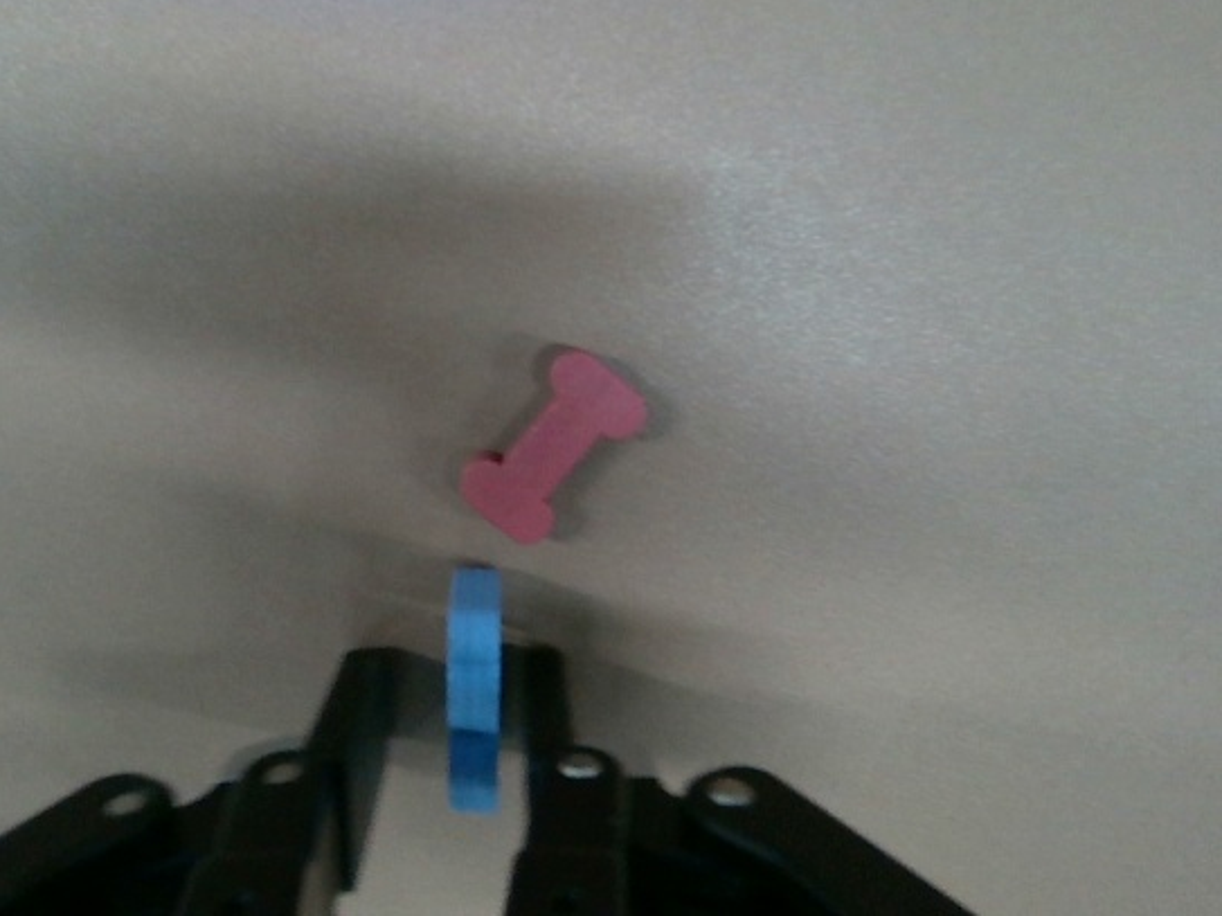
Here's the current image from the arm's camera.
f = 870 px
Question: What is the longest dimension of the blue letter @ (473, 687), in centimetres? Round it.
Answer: 4 cm.

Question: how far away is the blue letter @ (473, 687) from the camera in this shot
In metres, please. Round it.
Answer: 0.13 m.

